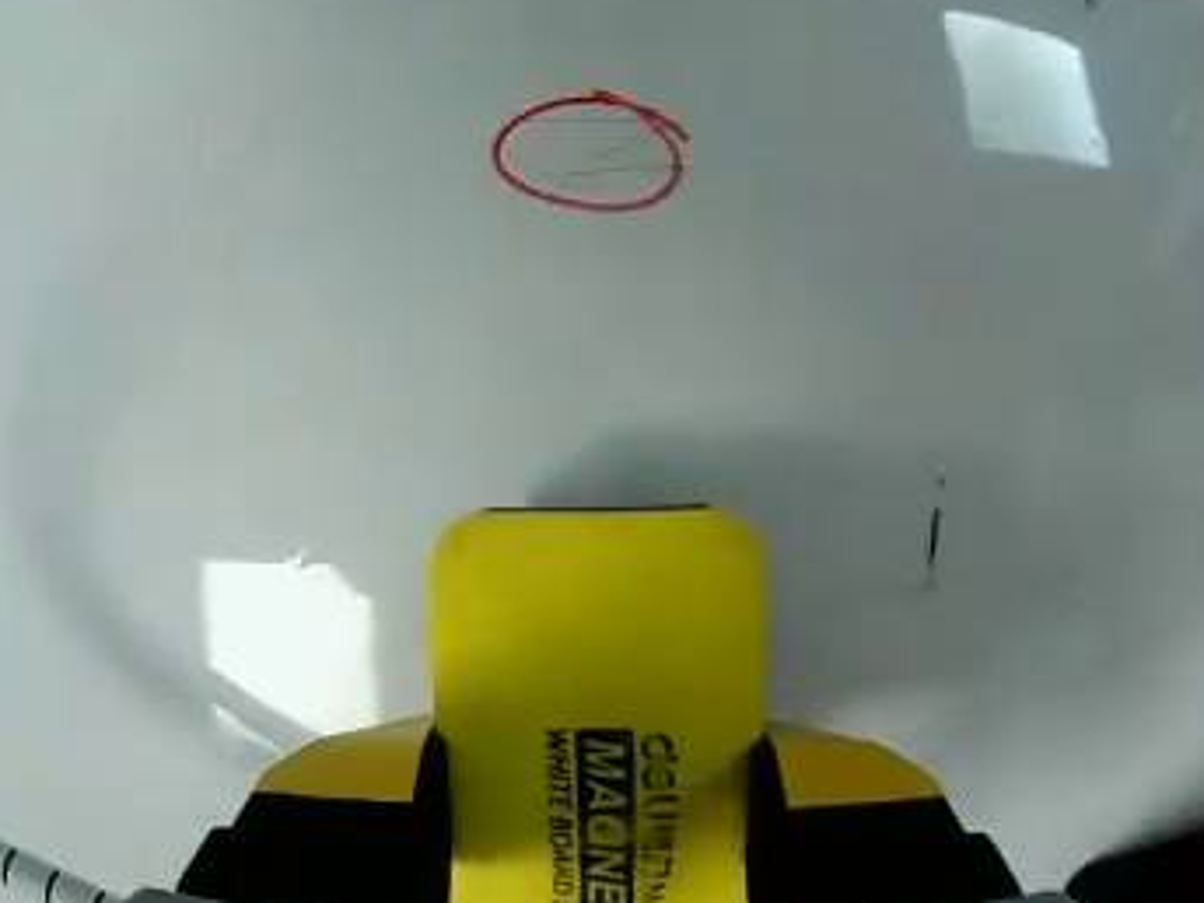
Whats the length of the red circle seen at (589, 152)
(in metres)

0.042

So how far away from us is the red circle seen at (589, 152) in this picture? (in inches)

6.0

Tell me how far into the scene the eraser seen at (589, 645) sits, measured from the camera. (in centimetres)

9.7

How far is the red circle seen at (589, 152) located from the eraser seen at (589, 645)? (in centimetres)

10.3

